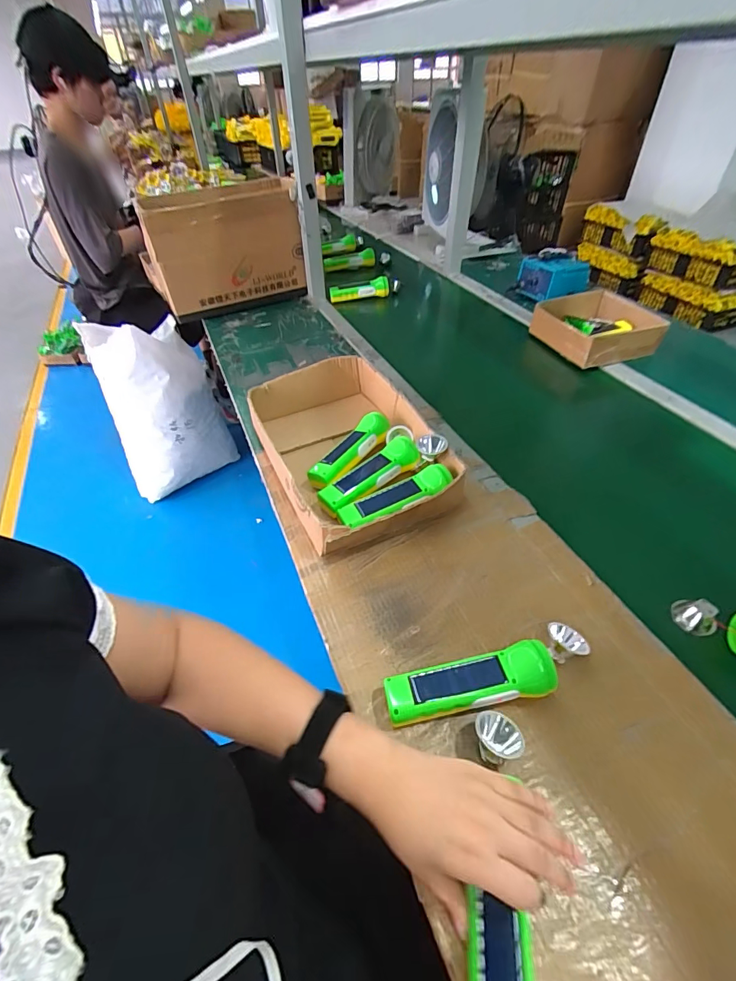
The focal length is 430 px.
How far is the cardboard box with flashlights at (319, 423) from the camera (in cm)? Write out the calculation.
Opposite edges: (318, 361), (404, 531)
Physical size ≈ 30.5 cm
Size in pixels = √((404 − 318)² + (531 − 361)²) = 191 px
Depth = focal length × physical size / size in pixels = 430 × 30.5 / 191 = 68.7 cm
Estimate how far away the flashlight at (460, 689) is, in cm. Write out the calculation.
Opposite edges: (385, 699), (556, 664)
Physical size ≈ 17.3 cm
Size in pixels = √((556 − 385)² + (699 − 664)²) = 175 px
Depth = focal length × physical size / size in pixels = 430 × 17.3 / 175 = 42.5 cm
